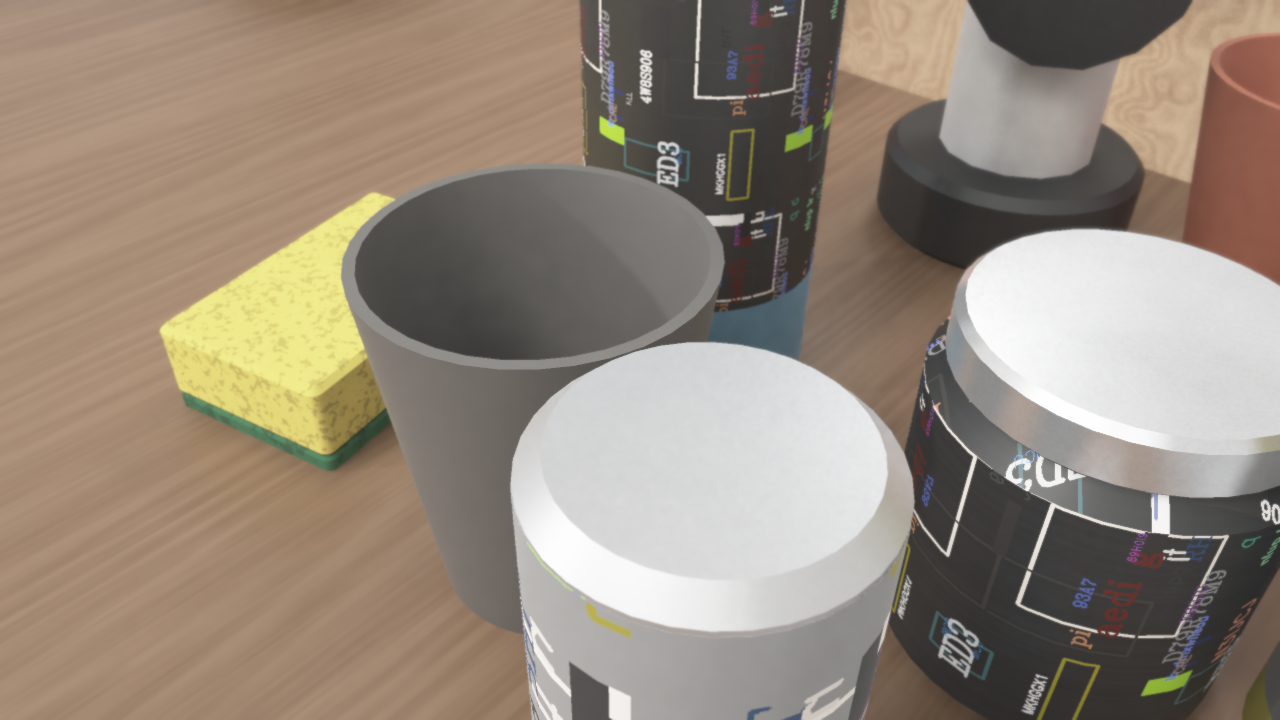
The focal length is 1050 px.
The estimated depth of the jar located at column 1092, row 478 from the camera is 206mm.
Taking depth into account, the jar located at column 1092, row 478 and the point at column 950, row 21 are 730mm apart.
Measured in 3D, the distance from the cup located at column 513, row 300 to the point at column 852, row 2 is 717mm.
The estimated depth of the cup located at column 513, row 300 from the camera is 286mm.
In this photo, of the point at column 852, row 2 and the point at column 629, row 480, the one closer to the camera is the point at column 629, row 480.
